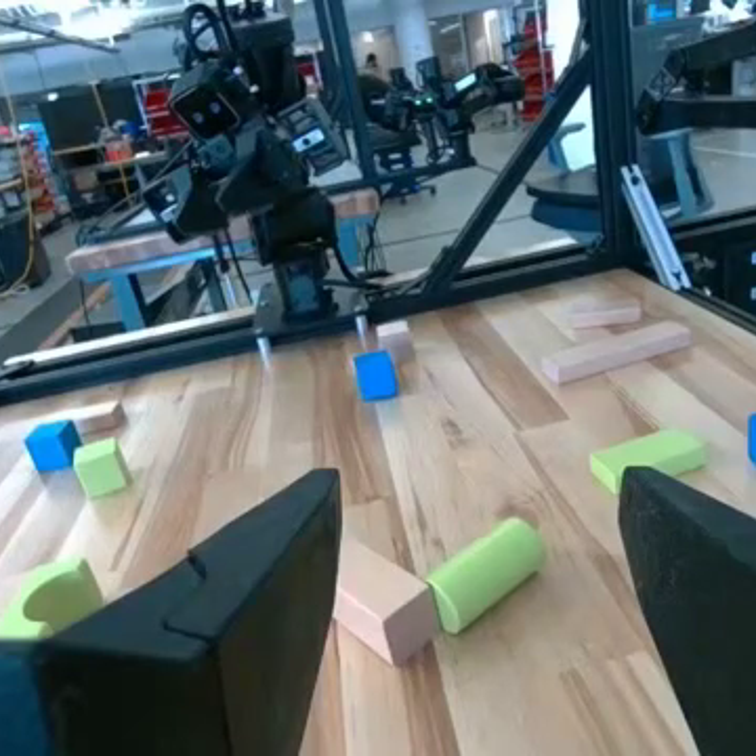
Operator: Where does the tan block sit laterally compared with the fingertips?
A) left: 32 mm
B) right: 32 mm
Robot: A
Operator: Looking down the gripper's axis, how far ahead of the tips is the green cylinder?
A) 99 mm
B) 57 mm
C) 173 mm
D) 300 mm
Robot: C
Operator: How far should I advance the hand so its fingertips are level with the tan block?
A) 1525 mm
B) 336 mm
C) 716 mm
D) 158 mm
Robot: D
